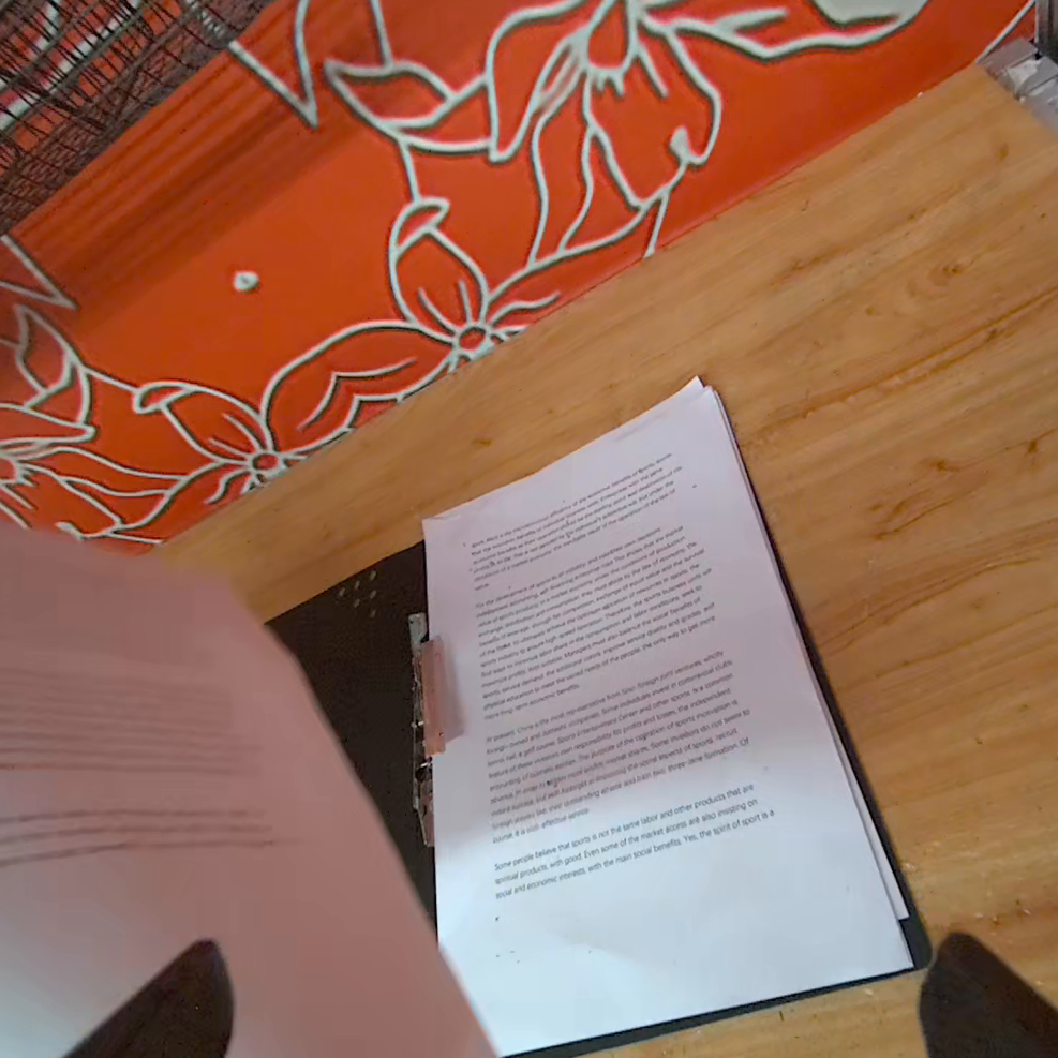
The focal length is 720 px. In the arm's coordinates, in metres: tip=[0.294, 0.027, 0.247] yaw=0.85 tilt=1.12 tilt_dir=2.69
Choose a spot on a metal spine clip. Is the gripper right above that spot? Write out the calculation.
Metal spine clip: pixel (438, 696)
Going straight down, the gripper lands at: (881, 1033)
Offset right in the picture ≈ -0.215 m
Offset up in the picture ≈ 0.167 m
Picture right, in the arm's axes = (cos(yaw), sin(yaw)) = (cos(0.85), sin(0.85)) = (0.660, 0.751)
Picture up, in the arm's axes = (-sin(yaw), cos(yaw)) = (-0.751, 0.660)
Move = offset right · picture right + offset up · picture up = -0.215 · (0.660, 0.751) + 0.167 · (-0.751, 0.660) = (-0.267, -0.051) m
Goal = tip + move = (0.294, 0.027) + (-0.267, -0.051) = (0.027, -0.024) m
Distance to move = √((-0.267)² + (-0.051)²) = 0.272 m
Lined up (within 0.02 m)? 0.272 ≥ 0.02, so no
